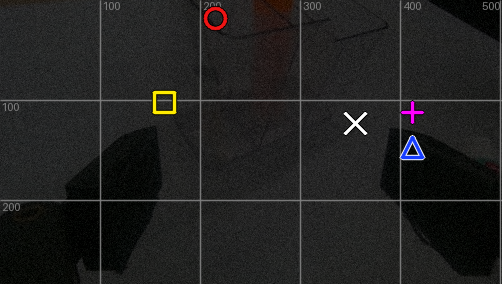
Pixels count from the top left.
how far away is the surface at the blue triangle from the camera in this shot Looks like 8.6 cm.
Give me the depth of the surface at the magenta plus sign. The depth is 27.5 cm.
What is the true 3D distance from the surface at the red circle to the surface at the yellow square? About 8.4 cm.
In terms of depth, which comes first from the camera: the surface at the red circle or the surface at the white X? Going with the surface at the red circle.
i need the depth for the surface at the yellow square Close to 22.0 cm.
